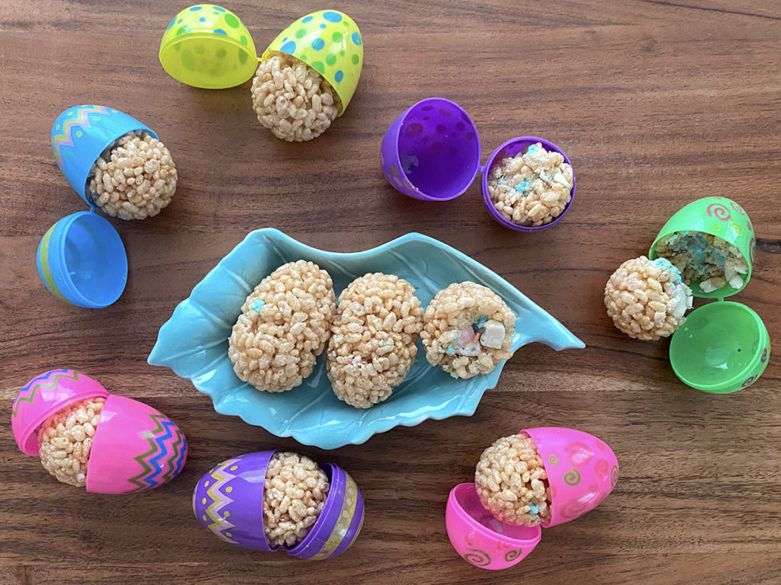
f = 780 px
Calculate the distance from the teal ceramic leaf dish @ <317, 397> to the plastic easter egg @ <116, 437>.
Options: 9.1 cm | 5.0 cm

9.1 cm

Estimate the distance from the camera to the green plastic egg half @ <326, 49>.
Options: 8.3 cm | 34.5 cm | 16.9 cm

34.5 cm

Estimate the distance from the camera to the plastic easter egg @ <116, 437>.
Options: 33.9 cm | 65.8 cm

33.9 cm

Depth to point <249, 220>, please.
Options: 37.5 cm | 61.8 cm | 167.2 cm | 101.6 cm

37.5 cm

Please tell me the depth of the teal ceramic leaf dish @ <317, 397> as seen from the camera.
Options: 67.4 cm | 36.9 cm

36.9 cm

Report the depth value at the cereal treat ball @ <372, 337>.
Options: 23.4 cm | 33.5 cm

33.5 cm

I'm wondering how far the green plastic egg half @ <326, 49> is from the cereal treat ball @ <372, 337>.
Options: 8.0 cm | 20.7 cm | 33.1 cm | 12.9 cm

12.9 cm

